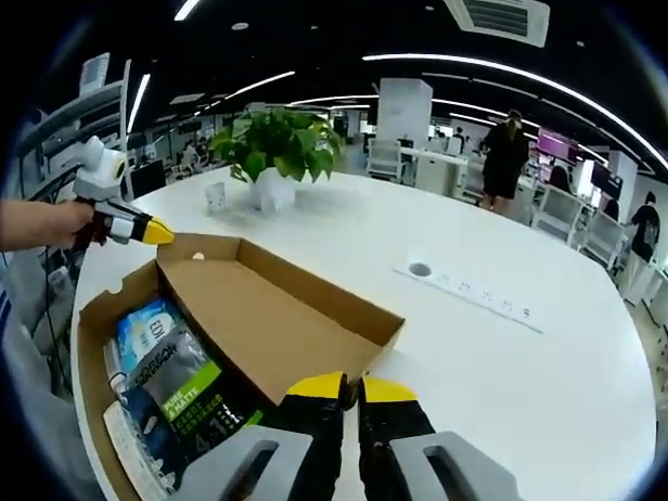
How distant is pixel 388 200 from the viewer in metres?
0.74

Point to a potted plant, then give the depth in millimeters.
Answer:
(275,151), 511 millimeters

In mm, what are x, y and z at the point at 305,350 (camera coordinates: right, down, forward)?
(-25, 84, 180)

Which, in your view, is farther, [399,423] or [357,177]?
[357,177]

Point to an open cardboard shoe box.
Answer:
(94, 313)

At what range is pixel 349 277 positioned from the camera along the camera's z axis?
36.8cm

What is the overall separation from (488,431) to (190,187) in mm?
1422

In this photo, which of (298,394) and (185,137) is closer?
(298,394)

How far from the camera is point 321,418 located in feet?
0.21

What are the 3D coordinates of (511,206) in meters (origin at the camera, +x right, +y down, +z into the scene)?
(2.051, -0.559, 2.061)

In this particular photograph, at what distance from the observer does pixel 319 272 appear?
14.95 inches

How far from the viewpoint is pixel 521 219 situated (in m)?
2.03

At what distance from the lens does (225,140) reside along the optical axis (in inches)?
20.09

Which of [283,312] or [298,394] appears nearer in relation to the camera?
[298,394]

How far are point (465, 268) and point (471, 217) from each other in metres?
0.36

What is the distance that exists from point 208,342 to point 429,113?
5.98 metres

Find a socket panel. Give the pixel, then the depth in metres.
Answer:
(469, 294), 0.325 metres

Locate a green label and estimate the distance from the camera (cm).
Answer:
[192, 406], 12.3 cm

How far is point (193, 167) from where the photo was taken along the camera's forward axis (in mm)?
4544

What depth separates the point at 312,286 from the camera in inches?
11.10

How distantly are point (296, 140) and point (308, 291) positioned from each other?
403 millimetres
